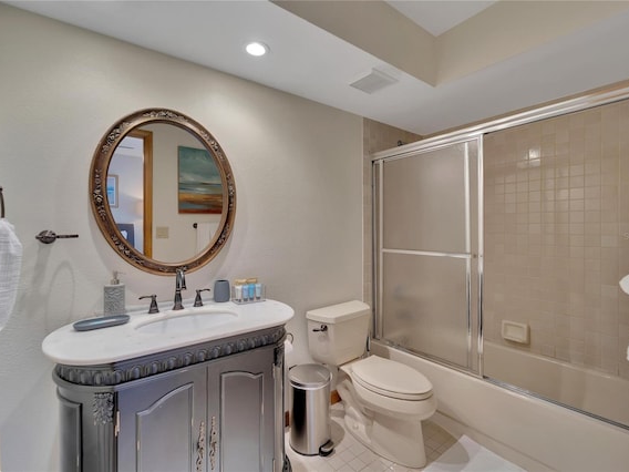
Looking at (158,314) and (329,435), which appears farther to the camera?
(329,435)

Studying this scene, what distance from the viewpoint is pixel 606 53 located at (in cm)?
159

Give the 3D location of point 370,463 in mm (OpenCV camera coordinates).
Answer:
(317, 1298, 1715)

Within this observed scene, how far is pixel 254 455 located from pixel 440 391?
136 cm

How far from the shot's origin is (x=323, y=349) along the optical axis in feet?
6.59

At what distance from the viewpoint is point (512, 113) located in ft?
7.72

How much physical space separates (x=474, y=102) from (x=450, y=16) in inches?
24.7

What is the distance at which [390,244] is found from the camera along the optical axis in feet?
8.03

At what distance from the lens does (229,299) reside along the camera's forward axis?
167 cm

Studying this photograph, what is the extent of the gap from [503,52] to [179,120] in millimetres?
1784

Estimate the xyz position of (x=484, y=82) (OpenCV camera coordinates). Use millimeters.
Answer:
(1064, -962, 1899)

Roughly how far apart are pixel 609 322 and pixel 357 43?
89.8 inches

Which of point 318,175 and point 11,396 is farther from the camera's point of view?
point 318,175

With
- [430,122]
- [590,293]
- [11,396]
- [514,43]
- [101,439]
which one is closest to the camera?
[101,439]

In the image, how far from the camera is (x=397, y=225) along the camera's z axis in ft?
7.88

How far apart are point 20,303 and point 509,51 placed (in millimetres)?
2616

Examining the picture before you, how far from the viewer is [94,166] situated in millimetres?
1349

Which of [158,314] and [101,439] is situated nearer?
[101,439]

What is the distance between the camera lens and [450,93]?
2044 millimetres

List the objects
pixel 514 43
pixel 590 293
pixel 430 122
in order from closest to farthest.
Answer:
1. pixel 514 43
2. pixel 590 293
3. pixel 430 122

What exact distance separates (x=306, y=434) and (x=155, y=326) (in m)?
1.10

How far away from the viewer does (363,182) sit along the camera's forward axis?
8.15ft

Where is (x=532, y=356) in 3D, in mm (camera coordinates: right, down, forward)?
(1607, 888, 2247)
